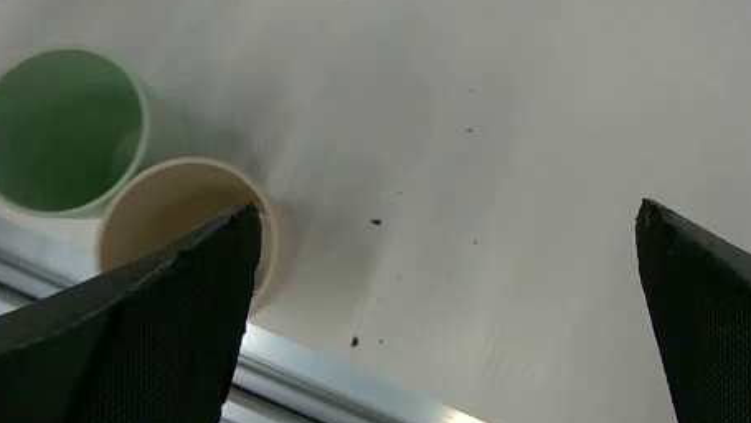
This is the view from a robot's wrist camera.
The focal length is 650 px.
The distance between the lens and the larger mint-green cup at (68, 124) is 328 mm.
The horizontal offset in the image from the tool tip to the beige cup at (175, 195) is 130 mm left.
Taken left-right from the claw, the larger mint-green cup at (68, 124) is located 194 mm left.
The fingertips would come level with the beige cup at (175, 195) after a forward move of 94 mm.
